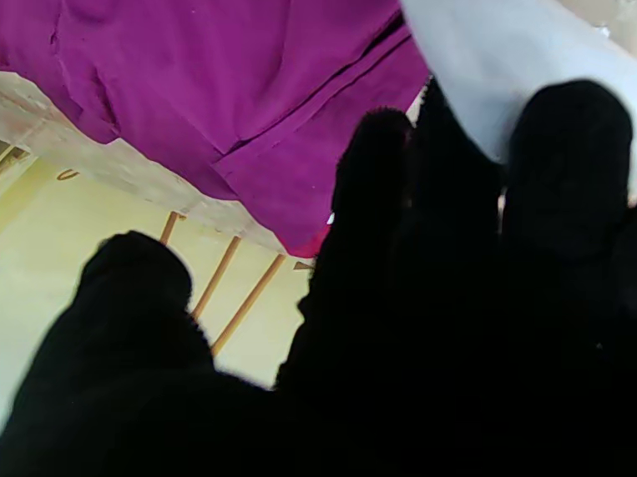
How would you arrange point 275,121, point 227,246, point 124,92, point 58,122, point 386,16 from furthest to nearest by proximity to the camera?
point 227,246, point 58,122, point 124,92, point 275,121, point 386,16

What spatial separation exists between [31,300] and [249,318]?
0.27 meters

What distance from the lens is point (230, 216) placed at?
1.883ft

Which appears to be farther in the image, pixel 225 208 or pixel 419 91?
pixel 225 208

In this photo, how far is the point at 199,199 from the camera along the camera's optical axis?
0.57 metres

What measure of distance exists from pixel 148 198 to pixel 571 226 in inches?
24.92

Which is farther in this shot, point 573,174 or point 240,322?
point 240,322

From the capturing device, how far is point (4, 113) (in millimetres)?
591

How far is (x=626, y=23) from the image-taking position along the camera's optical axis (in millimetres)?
148

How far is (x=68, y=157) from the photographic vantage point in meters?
0.66

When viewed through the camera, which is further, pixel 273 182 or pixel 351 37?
pixel 273 182

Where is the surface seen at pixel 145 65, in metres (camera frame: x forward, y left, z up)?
(0.278, 0.094, 0.098)

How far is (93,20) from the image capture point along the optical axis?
0.27 metres

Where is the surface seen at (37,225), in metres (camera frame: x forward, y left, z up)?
(0.711, 0.380, 0.018)

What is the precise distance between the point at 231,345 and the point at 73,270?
23.8cm

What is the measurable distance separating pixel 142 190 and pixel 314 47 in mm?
472

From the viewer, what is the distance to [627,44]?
0.15m

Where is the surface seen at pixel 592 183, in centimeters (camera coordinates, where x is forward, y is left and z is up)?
(8.2, -5.4, 1.1)

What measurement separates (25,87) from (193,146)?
0.697 ft

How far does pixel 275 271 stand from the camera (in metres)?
0.67

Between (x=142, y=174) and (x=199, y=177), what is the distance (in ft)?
0.59

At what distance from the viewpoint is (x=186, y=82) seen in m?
0.28

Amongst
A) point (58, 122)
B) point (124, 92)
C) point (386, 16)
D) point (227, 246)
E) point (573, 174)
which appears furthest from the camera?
point (227, 246)
